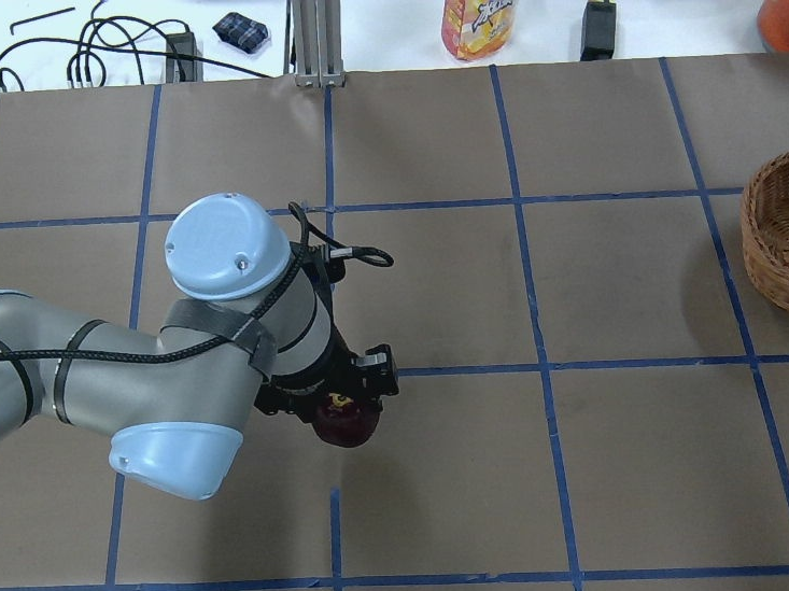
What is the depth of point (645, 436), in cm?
83.3
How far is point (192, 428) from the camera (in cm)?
46.4
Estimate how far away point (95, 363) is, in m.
0.480
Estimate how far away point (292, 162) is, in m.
1.025
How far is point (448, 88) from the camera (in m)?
1.051
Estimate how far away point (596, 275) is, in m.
0.918
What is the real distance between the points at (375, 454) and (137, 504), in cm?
26.9
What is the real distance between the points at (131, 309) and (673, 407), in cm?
65.0
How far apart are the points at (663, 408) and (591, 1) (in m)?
0.720
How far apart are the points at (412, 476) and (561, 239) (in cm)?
36.7
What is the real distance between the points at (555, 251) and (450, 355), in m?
0.200
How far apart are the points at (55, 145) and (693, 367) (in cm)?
87.8
